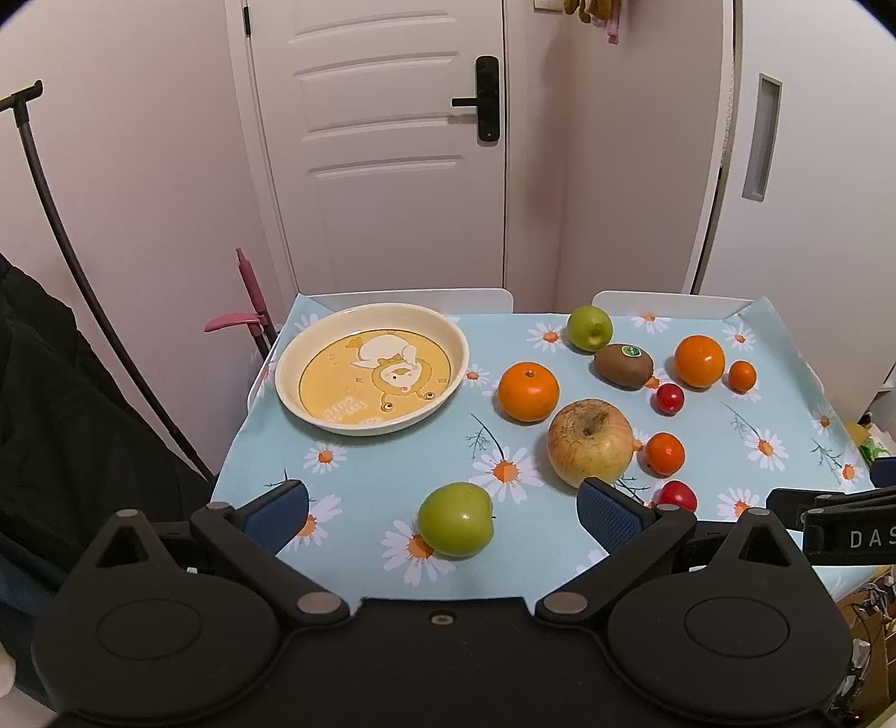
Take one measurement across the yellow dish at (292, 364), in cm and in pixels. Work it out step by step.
Real span ≈ 19.7 cm
Edge pixels: (275, 386), (469, 353)
Apparent span = √((469 − 275)² + (386 − 353)²) = 197 px
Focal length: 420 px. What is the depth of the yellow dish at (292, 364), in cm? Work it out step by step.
Depth = focal length × real span / apparent span = 420 × 19.7 / 197 = 42.0 cm
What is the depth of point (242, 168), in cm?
108.2
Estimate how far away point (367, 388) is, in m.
0.428
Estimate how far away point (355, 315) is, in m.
0.492
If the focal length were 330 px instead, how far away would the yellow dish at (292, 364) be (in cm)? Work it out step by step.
Depth = focal length × real span / apparent span = 330 × 19.7 / 197 = 33.0 cm
